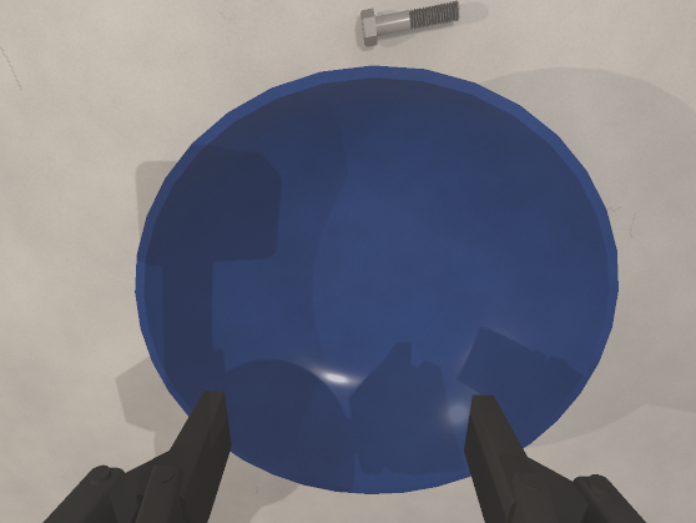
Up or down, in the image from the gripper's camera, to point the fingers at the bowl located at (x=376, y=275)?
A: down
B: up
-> B
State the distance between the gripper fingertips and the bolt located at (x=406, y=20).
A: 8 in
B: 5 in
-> B
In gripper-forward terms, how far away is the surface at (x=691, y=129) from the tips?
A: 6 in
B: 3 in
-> B
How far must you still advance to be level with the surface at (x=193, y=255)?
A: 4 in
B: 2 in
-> B
